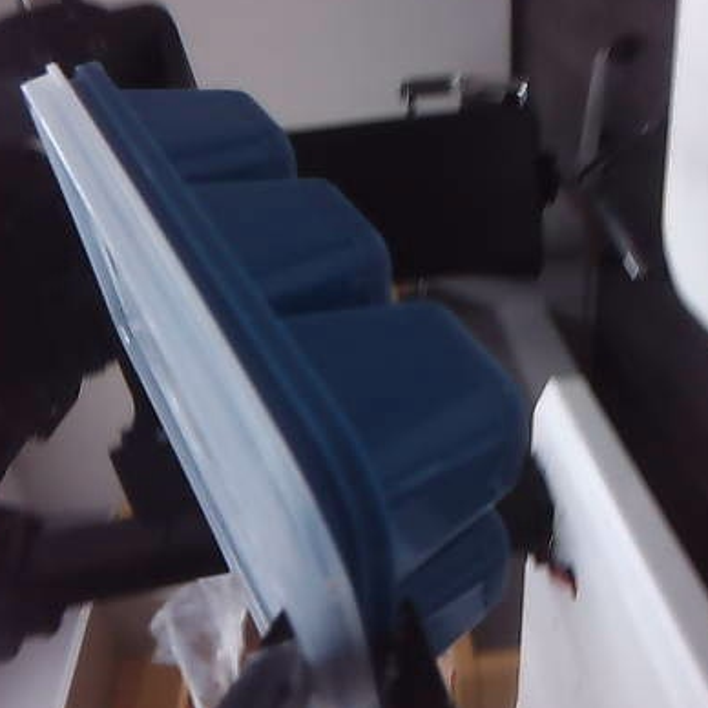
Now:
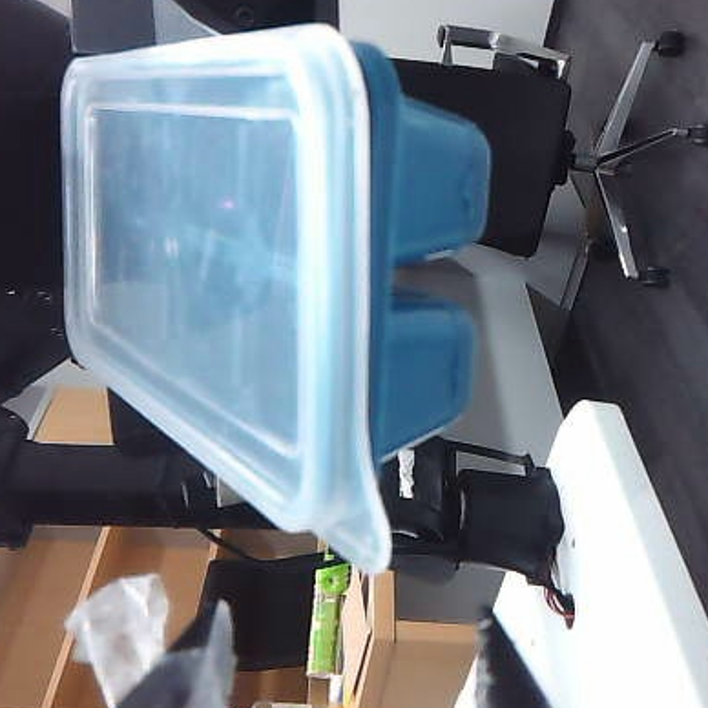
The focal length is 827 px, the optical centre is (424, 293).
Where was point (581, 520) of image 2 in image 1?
[564, 495]
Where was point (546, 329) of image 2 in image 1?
[577, 348]
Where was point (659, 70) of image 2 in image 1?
[620, 75]
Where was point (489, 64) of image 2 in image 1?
[456, 108]
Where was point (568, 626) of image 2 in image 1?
[575, 599]
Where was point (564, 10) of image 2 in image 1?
[522, 41]
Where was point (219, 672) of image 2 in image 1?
on the gripper
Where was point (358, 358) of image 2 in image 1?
moved
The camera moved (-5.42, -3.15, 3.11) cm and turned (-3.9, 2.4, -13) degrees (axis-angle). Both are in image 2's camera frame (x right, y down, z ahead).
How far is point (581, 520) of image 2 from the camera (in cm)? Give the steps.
In image 1: (564, 495)
Lens distortion: small
Without the rotation = (564, 495) rotated by (3.9, -2.4, 13) degrees = (485, 458)
Parallax in x = 485 − 581 = -96 px
Pixels from centre = 485 − 424 = 61 px
Depth = (focal length × move right − pixels from centre × move ahead) ÷ parallax = (827 × (-5.42) − 61 × 3.11) ÷ (-96) = (-4482.34 − 189.71) ÷ (-96) = -4672.05 ÷ (-96) = 48.7 cm
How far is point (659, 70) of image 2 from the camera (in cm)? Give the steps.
In image 1: (620, 75)
Lens distortion: small
Without the rotation = (620, 75) rotated by (3.9, -2.4, 13) degrees = (638, 63)
Parallax in x = 638 − 659 = -21 px
Pixels from centre = 638 − 424 = 214 px
Depth = (focal length × move right − pixels from centre × move ahead) ÷ parallax = (827 × (-5.42) − 214 × 3.11) ÷ (-21) = (-4482.34 − 665.54) ÷ (-21) = -5147.88 ÷ (-21) = 245.1 cm
